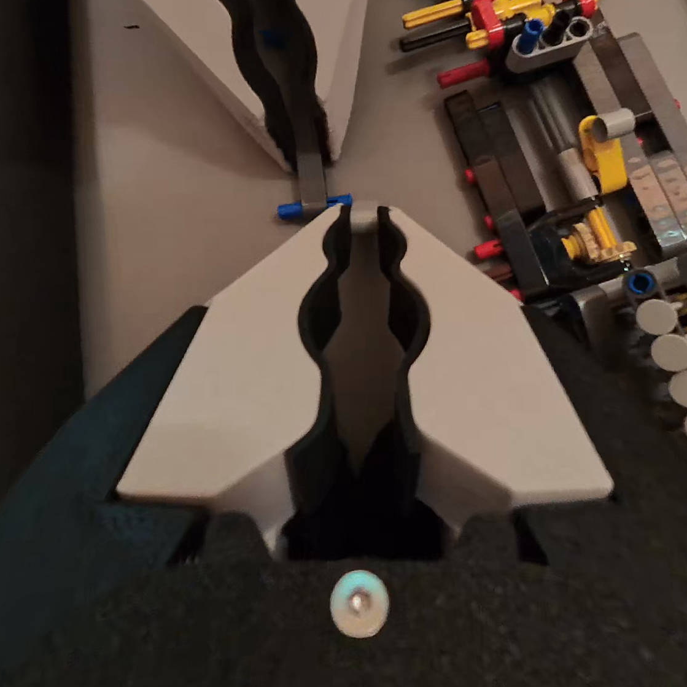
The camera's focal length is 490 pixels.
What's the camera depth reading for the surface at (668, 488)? Around 2.6 in
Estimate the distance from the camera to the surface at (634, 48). Around 5.3 in
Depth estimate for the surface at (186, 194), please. Around 6.5 in
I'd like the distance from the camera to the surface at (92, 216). Around 6.7 in
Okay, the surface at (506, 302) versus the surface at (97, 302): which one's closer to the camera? The surface at (506, 302)
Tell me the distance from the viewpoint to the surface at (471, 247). Around 5.9 in
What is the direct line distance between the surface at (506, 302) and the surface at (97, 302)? Around 5.3 in
